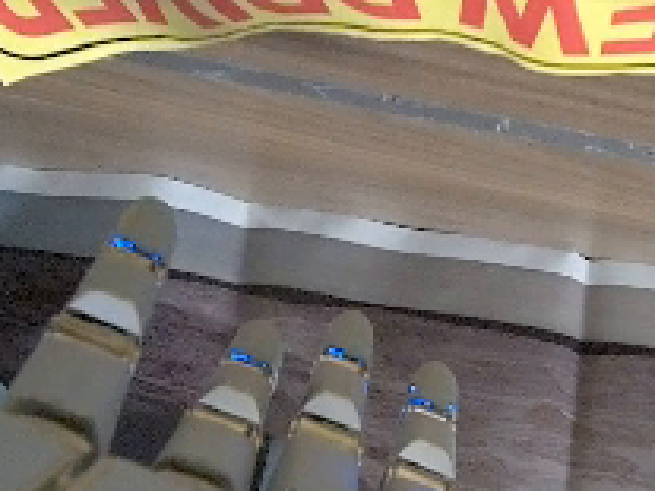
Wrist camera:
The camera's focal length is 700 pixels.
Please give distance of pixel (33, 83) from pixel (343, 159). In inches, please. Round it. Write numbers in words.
Six inches.

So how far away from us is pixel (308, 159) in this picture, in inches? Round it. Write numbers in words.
Fifteen inches.

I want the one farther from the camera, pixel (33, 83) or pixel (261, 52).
Pixel (33, 83).

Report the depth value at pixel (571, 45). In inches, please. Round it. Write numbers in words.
Eight inches.

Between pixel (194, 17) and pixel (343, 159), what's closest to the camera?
Pixel (194, 17).

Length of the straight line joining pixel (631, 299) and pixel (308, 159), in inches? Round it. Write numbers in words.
Ten inches.

